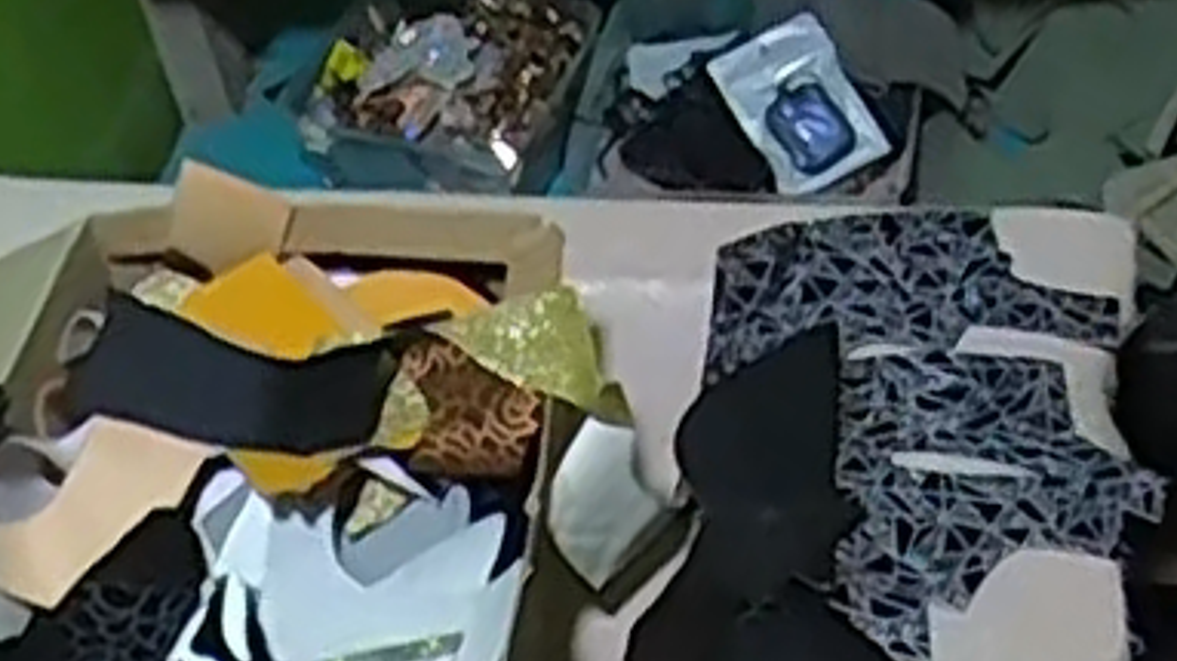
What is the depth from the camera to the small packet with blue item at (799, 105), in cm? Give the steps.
Edges: (756, 35), (842, 182)
Real size parallel to the image plane: about 9.9 cm
Size in pixels = sqrt((842 - 756)^2 + (182 - 35)^2) = 170 px
Focal length: about 1710 px
Depth = focal length * real size / size in pixels = 1710 * 9.9 / 170 = 99.6 cm
